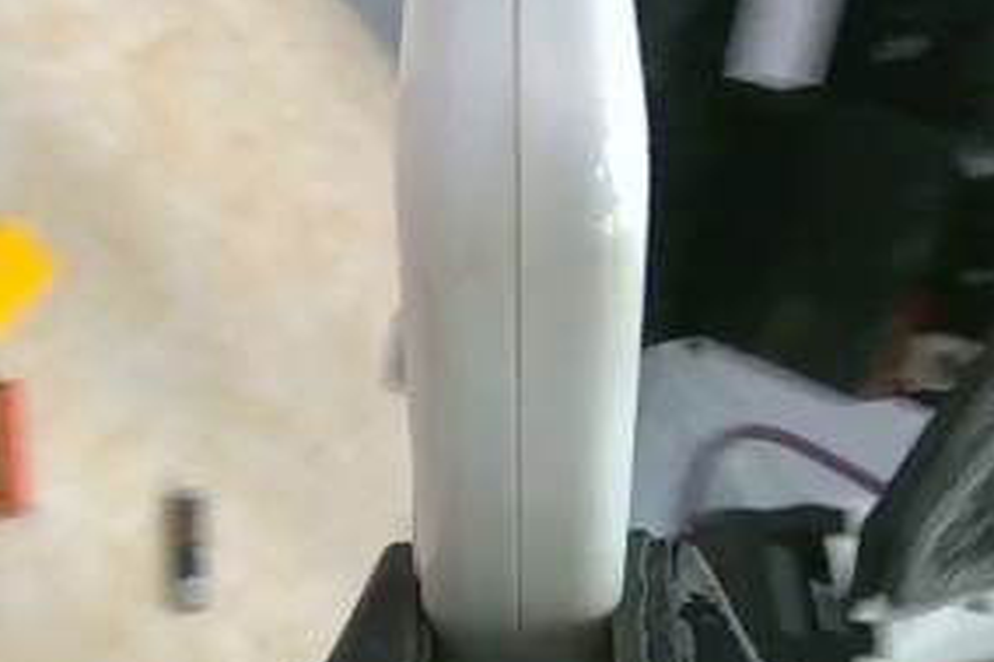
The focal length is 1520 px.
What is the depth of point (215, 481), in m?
0.540
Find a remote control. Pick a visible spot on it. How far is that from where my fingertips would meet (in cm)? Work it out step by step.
Where the fingertips would meet: at (553, 576), depth ≈ 14.9 cm
Remote control: at (523, 239), depth ≈ 9.9 cm
Ahead = object depth − fingertip depth = 9.9 − 14.9 = -5.0 cm
Right of the fingertips ≈ -0.2 cm
Down from the fingertips ≈ -2.8 cm
Straight-line distance = √(ahead² + right² + down²) = √((-5.0)² + (-0.2)² + (-2.8)²) = 5.7 cm
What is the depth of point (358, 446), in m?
0.616
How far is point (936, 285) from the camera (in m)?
0.257
